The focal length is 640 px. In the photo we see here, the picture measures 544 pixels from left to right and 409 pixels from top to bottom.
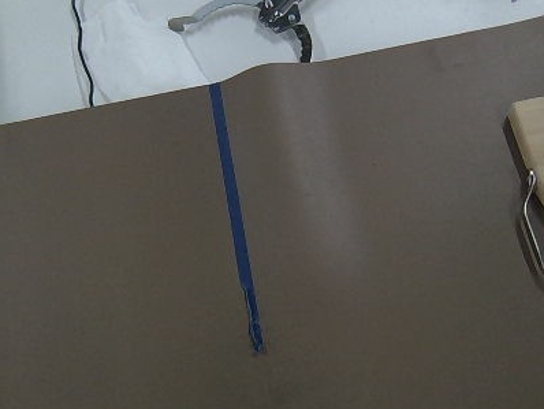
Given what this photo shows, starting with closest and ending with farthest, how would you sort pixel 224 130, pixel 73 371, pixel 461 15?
1. pixel 73 371
2. pixel 224 130
3. pixel 461 15

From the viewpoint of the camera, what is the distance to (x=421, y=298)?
1.543 feet

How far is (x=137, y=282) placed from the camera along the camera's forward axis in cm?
50.6

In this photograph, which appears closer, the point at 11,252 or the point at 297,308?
the point at 297,308

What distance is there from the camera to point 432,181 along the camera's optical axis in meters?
0.515

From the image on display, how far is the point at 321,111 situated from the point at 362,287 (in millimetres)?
166

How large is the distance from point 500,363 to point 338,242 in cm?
15.1

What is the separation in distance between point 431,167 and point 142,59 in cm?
37.6

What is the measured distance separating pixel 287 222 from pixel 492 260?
0.534ft

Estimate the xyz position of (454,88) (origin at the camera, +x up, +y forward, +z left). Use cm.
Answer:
(10.0, 55.4, -15.8)

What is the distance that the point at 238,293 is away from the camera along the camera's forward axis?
1.610 feet

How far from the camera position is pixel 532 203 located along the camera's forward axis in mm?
493

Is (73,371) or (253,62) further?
(253,62)

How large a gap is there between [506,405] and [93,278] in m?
0.328

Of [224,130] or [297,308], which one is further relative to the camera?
[224,130]

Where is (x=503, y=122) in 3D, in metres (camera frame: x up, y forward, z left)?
(0.069, 0.532, -0.194)

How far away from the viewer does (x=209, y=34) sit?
74.9 cm

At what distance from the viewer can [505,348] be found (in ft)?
1.461

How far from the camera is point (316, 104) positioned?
22.16 inches

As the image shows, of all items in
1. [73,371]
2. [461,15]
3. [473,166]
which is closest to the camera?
[73,371]

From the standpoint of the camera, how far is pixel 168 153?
0.558 metres

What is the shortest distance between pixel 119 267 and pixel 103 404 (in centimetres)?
10.8

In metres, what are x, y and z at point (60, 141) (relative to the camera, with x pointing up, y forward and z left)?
(0.055, 0.578, 0.186)
